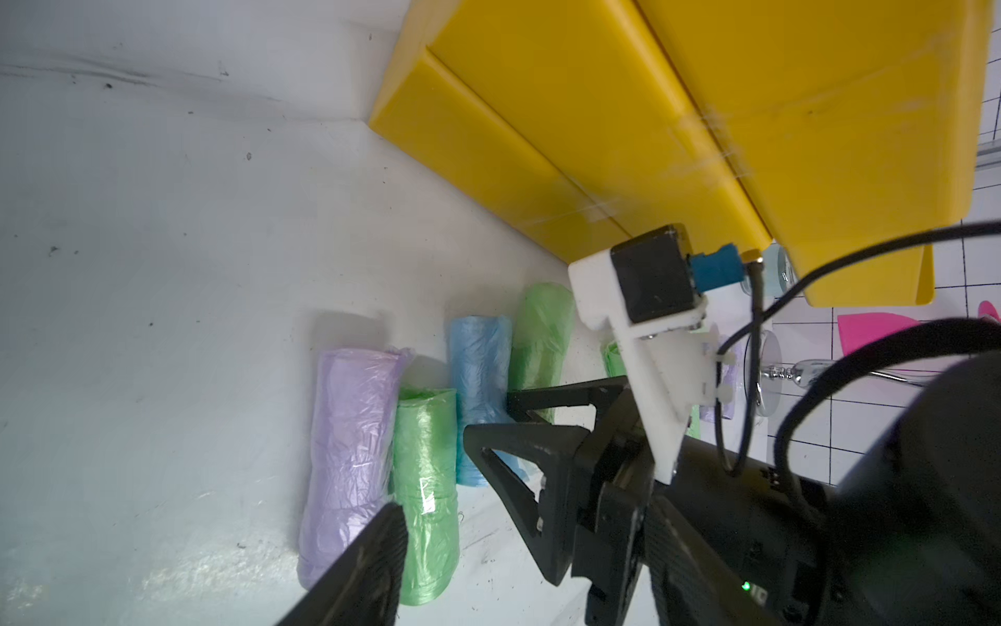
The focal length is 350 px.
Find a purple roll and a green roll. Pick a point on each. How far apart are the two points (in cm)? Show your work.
Purple roll: at (359, 374), depth ~ 17.0 cm
Green roll: at (425, 433), depth ~ 18.8 cm
Offset across the image ~ 4.2 cm
Depth offset = 18.8 - 17.0 = 1.8 cm
Distance = sqrt(offset across the image**2 + depth offset**2) = sqrt(4.2**2 + 1.8**2) = 4.6 cm
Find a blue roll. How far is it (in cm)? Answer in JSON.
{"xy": [477, 335], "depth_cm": 21.8}
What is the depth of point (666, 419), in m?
0.136
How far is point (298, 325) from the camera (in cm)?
17.6
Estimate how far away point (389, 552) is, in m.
0.084
